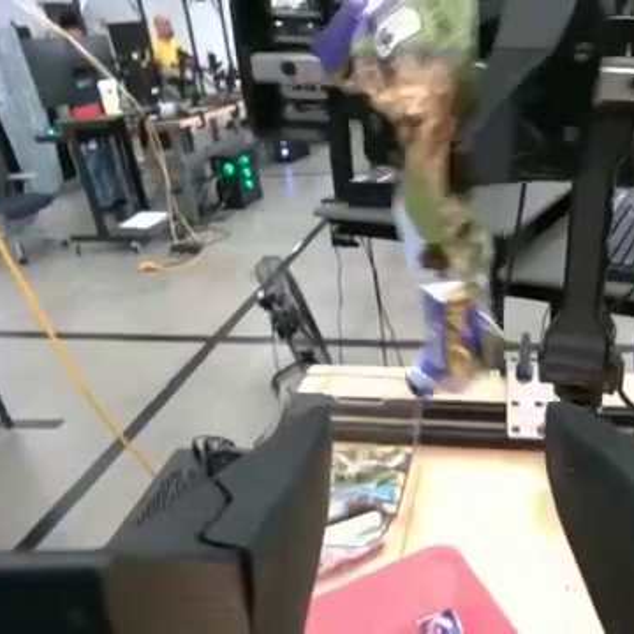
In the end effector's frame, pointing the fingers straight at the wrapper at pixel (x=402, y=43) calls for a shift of 0.2 in left and 3.0 in up.
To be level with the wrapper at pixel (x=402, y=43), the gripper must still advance 3.6 in.
